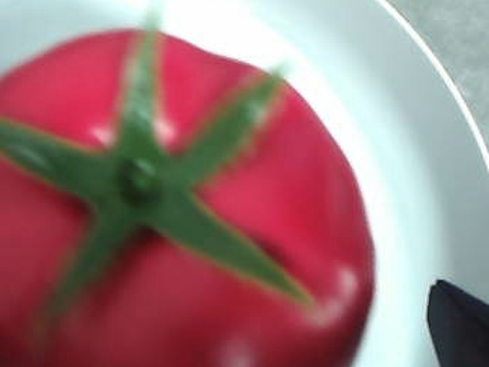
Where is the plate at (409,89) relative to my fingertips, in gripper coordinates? 0.058 meters to the right, then 0.024 meters up, then 0.065 meters forward
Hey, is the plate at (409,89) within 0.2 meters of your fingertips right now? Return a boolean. True
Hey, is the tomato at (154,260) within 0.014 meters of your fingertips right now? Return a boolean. False
